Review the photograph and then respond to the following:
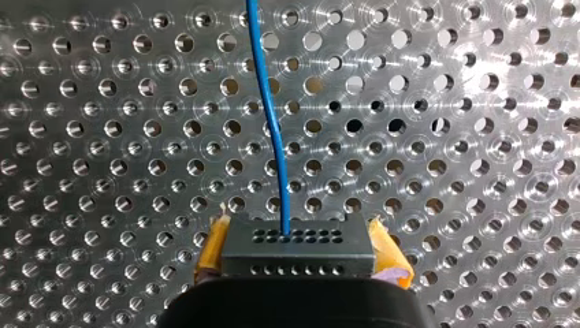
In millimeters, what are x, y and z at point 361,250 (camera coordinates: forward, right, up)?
(99, 17, -18)

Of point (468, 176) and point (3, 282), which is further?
point (3, 282)

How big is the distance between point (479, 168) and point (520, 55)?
5.4 cm

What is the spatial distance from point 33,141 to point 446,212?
0.214 m

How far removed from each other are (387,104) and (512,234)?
92 mm

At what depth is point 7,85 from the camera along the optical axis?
0.205 m

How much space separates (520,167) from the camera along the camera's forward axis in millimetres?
201

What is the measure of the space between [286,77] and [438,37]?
71 mm

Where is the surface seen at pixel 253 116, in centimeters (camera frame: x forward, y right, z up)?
(20.1, -1.9, 2.9)

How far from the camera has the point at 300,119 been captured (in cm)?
20.0

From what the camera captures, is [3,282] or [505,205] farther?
[3,282]

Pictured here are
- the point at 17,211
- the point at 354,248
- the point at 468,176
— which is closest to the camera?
the point at 354,248

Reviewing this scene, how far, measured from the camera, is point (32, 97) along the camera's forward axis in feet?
0.676

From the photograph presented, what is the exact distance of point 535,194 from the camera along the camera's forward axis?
0.202 meters

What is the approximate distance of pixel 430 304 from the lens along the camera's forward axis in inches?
8.75

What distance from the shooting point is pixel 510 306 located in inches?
8.63

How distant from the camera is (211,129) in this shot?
0.670 ft

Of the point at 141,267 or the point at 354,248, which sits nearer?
the point at 354,248

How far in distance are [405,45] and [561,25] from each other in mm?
67

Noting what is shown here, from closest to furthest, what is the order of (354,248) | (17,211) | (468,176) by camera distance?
(354,248), (468,176), (17,211)

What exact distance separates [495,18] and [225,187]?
0.487 ft

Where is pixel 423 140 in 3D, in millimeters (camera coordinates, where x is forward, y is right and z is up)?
(198, 63, 17)

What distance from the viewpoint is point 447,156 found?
200 millimetres
